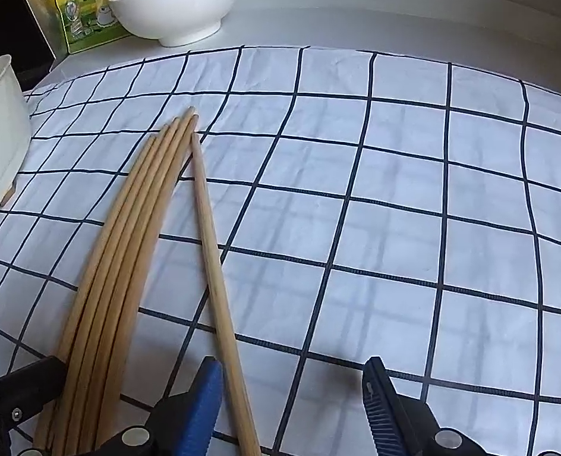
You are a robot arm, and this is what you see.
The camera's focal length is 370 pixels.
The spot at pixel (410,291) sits 5.5 inches from the camera.
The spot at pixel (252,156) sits 7.9 inches from the camera.
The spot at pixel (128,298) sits 5.9 inches from the camera.
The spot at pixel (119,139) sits 9.2 inches from the camera.
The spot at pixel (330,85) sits 8.5 inches from the camera.
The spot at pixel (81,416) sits 4.7 inches from the camera.
